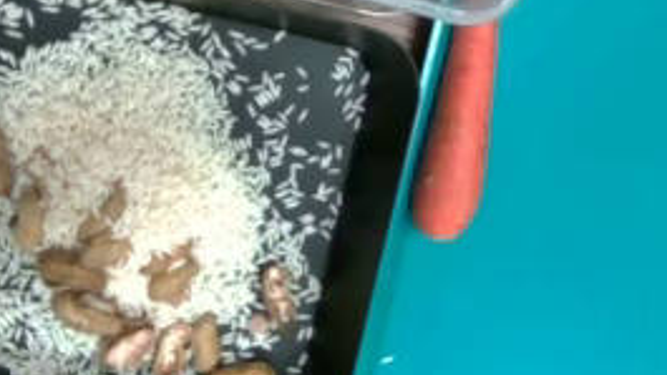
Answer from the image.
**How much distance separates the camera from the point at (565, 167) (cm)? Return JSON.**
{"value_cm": 38.7}

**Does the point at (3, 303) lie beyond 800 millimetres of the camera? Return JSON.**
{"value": false}

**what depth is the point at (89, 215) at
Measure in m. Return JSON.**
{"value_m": 0.334}

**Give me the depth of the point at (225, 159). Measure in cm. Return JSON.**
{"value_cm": 34.8}

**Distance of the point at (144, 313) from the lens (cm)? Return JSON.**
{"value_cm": 35.1}

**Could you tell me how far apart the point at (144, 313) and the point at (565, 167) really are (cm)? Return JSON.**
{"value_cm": 20.1}

